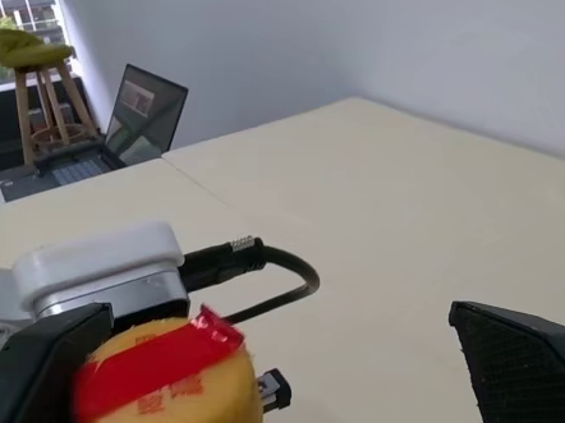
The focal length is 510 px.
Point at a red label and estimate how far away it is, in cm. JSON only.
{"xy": [170, 359], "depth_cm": 8.1}
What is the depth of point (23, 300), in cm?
15.0
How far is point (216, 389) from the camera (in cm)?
7.5
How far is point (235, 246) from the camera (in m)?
0.205
